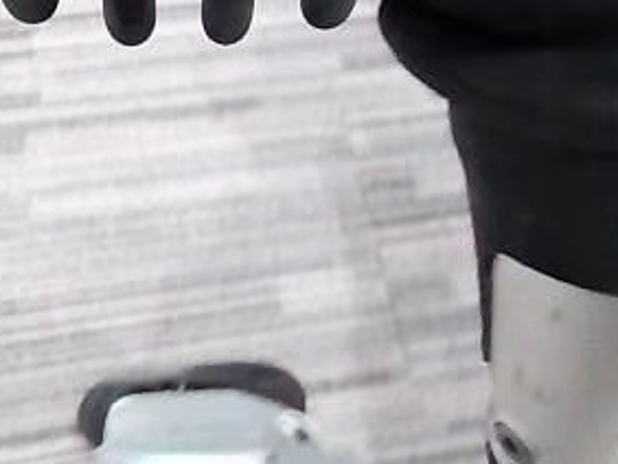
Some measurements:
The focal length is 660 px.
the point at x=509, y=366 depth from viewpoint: 9.7 cm
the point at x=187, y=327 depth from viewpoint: 57.3 cm
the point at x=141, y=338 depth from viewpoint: 56.1 cm
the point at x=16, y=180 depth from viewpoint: 56.2 cm
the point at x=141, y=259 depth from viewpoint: 57.6 cm
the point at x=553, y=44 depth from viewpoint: 6.4 cm
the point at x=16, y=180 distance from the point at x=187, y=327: 20.3 cm
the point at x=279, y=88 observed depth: 64.9 cm
